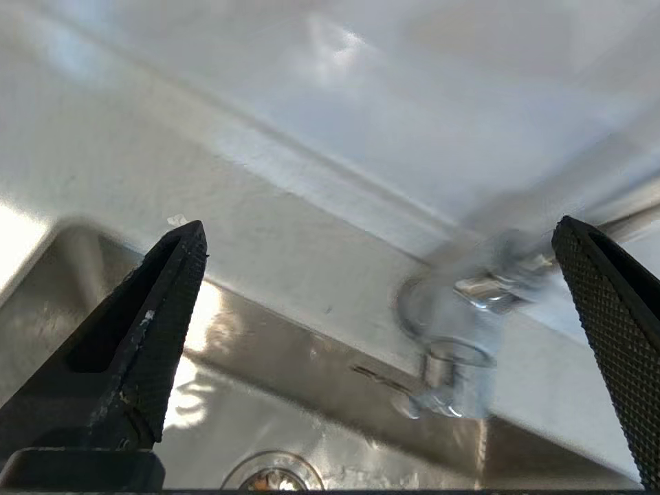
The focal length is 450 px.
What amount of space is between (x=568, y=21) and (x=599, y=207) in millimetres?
125

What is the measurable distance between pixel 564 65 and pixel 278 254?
0.206 meters

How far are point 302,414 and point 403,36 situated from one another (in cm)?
41.1

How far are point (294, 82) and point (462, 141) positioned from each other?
0.334ft

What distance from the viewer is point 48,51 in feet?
0.912

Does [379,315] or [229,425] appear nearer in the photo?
[379,315]

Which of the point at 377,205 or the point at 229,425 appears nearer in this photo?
the point at 377,205

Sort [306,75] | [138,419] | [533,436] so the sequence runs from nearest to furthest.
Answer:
[138,419] < [306,75] < [533,436]

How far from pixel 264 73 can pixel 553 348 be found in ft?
1.077

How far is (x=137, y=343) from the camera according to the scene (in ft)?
0.258

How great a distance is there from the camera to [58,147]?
11.03 inches

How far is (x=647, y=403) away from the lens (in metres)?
0.076

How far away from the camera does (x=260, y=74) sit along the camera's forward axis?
255 mm

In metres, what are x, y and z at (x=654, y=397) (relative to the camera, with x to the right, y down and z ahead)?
(0.056, 0.026, 0.074)

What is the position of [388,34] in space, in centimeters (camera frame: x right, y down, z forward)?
(2.9, -10.3, 21.6)

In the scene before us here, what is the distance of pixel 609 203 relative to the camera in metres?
0.264

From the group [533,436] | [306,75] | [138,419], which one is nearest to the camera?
[138,419]

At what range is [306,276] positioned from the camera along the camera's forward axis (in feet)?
1.055

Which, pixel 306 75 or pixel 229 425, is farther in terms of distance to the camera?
pixel 229 425

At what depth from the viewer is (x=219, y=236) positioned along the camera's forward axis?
30.7 centimetres

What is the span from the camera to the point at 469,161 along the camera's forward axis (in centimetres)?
26.9

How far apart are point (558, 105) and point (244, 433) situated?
0.425 metres

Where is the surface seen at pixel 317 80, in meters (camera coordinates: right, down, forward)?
(-0.006, -0.092, 0.248)
